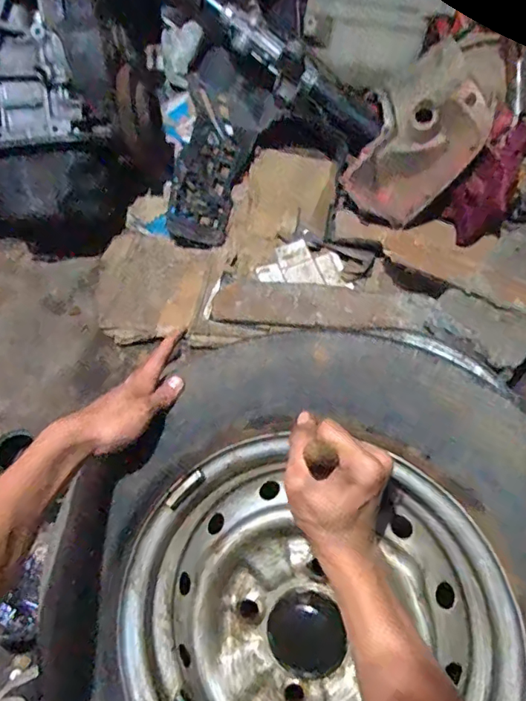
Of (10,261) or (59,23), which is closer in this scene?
(59,23)

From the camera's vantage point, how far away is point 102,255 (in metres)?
1.01

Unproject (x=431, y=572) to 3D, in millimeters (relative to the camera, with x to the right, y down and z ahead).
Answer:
(151, 199, 445)

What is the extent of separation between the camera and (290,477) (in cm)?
35.6

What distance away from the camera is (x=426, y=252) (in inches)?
34.12

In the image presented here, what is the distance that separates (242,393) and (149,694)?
304 mm

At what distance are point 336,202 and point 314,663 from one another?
824 mm

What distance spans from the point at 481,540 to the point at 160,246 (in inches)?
31.38

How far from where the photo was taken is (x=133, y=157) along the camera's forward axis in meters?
0.95

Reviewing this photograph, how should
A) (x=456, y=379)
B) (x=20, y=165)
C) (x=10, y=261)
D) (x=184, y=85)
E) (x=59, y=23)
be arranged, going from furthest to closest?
(x=184, y=85), (x=10, y=261), (x=20, y=165), (x=59, y=23), (x=456, y=379)

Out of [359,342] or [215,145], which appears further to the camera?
[215,145]

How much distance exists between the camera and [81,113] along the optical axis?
0.82 m

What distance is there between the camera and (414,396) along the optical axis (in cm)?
45.0

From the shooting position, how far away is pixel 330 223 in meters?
1.00

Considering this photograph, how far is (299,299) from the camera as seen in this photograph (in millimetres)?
887

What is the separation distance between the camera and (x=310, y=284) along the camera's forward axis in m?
0.91

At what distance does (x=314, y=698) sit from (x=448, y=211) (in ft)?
2.71

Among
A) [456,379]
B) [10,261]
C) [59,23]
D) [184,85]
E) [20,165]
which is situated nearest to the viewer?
[456,379]

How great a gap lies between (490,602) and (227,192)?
0.86m

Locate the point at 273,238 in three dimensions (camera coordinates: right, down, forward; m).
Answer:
(0.020, -0.226, 1.001)

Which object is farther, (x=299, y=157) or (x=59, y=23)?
(x=299, y=157)

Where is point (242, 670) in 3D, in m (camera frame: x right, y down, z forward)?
(-0.019, 0.299, 0.463)

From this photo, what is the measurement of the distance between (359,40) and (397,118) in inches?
8.98
